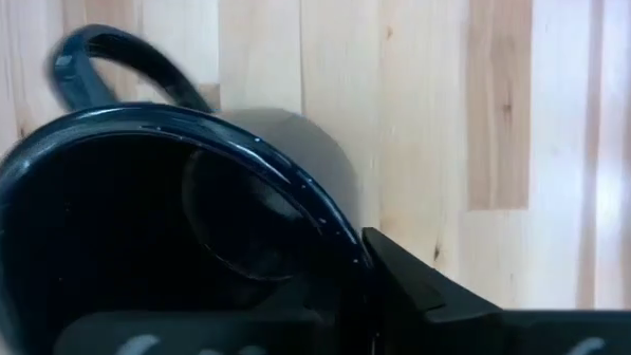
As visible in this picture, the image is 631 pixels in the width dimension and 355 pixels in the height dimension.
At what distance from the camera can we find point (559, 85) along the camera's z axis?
19.0cm

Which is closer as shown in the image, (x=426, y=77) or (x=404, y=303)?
(x=404, y=303)

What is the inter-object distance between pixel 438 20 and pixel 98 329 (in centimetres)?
20.1

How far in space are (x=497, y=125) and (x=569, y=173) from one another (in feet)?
0.172

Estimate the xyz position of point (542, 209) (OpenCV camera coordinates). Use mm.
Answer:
(131, 19, 194)

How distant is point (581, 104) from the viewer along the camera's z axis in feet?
0.629

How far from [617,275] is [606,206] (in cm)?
4.3

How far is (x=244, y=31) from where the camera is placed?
17.9 centimetres

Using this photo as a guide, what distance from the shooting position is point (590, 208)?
196mm

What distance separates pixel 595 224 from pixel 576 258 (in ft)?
0.075

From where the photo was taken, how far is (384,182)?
188mm

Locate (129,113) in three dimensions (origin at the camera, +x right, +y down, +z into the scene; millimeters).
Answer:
(-41, -14, 76)

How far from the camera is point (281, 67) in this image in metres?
0.182

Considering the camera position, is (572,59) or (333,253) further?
(572,59)

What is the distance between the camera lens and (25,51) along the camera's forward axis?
17.4cm

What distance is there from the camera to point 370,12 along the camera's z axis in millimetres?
183

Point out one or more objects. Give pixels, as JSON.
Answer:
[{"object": "handle", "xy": [116, 63]}]
